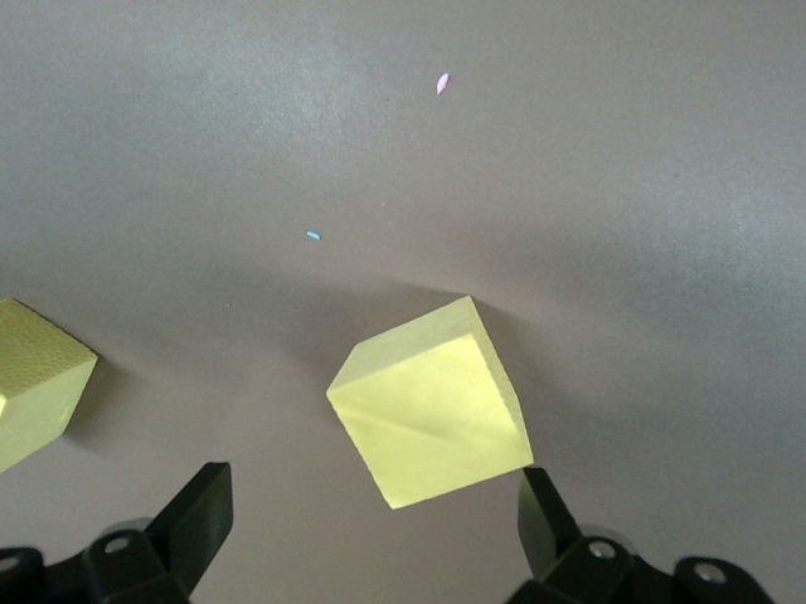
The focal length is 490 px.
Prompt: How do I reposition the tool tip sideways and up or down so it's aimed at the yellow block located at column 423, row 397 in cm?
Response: 1.7 centimeters right and 2.5 centimeters up.

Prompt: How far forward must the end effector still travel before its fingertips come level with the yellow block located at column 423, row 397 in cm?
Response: 2.9 centimeters.

